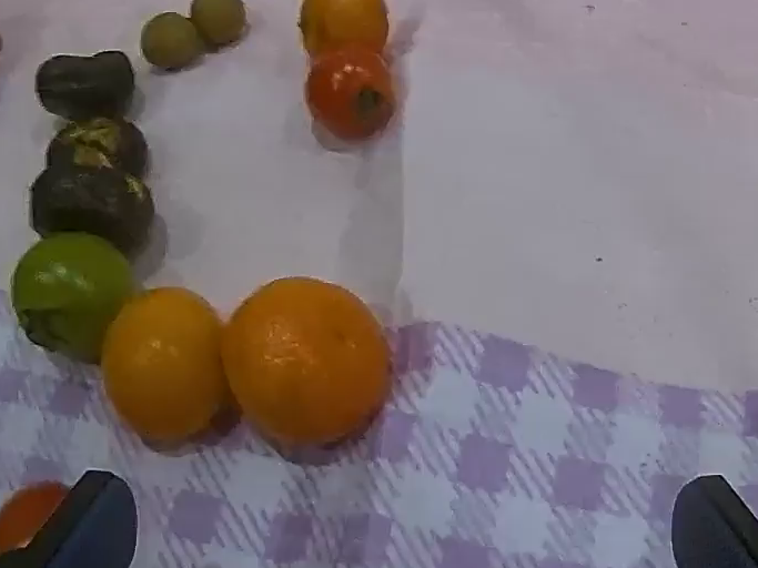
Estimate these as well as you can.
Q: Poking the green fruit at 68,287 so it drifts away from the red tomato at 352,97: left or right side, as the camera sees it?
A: Right
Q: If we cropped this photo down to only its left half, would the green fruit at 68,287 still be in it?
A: Yes
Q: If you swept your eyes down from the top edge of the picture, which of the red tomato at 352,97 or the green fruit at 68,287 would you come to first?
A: The red tomato
